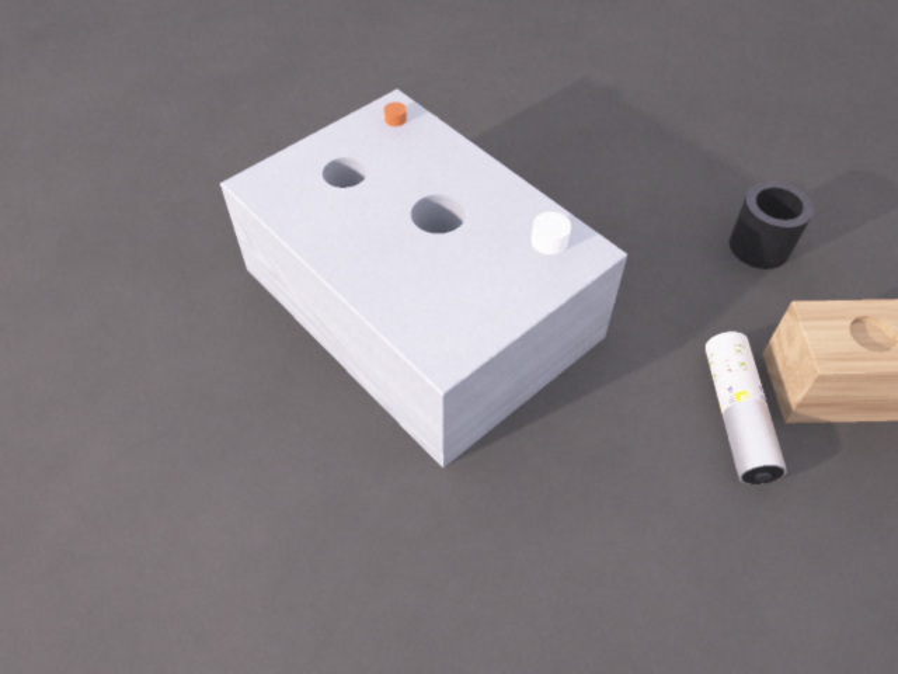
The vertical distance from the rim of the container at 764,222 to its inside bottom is 2.6 cm.
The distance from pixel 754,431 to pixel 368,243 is 17.4 cm.
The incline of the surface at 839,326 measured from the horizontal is 0°.
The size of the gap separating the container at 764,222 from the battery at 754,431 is 5.7 cm.
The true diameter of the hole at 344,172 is 2.0 cm.
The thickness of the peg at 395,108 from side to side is 1.1 cm.
